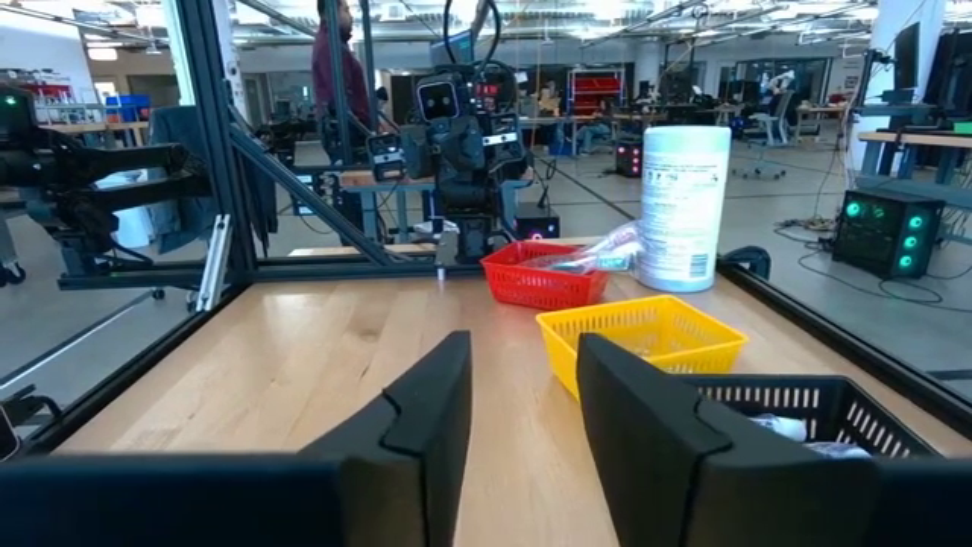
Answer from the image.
**Question:** In the hand cam, gripper up or down to aim squarely at the black basket @ 825,401?
[a] up
[b] down
**Answer:** b

**Question:** camera to the black basket @ 825,401 distance pls
[a] 36 centimetres
[b] 16 centimetres
**Answer:** a

**Question:** How far ahead of the fingertips is the yellow basket @ 679,339, measured along the gripper's pointing direction?
[a] 35 centimetres
[b] 53 centimetres
[c] 23 centimetres
[d] 80 centimetres
**Answer:** a

**Question:** How far left or right should I steer the arm to line up with the black basket @ 825,401?
[a] right by 24 centimetres
[b] left by 24 centimetres
**Answer:** a

**Question:** Does the end effector need a leftward or rightward shift to align with the yellow basket @ 679,339?
[a] right
[b] left
**Answer:** a

